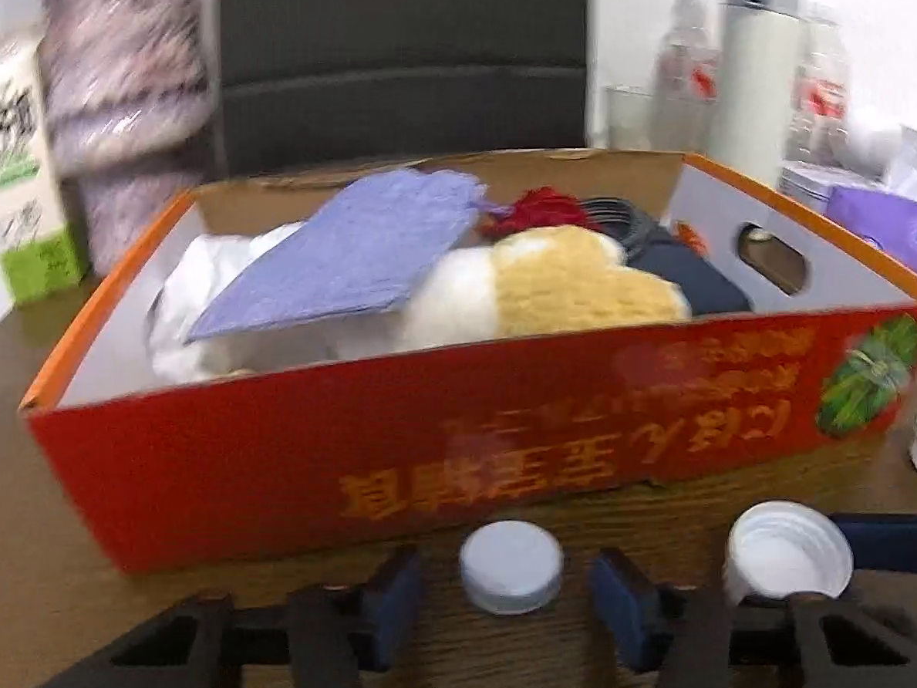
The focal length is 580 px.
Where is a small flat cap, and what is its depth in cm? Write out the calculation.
Location: (511, 577)
Edges: (459, 568), (563, 568)
Size in the image = 563 - 459 = 104 px
Actual size: about 3.0 cm
Depth = focal length * actual size / size in the image = 580 * 3.0 / 104 = 16.7 cm
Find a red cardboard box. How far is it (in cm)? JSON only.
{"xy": [365, 444], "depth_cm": 14.9}
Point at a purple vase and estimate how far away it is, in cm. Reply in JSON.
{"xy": [126, 97], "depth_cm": 27.1}
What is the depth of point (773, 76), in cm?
33.9
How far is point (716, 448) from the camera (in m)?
0.193
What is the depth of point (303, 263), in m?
0.217
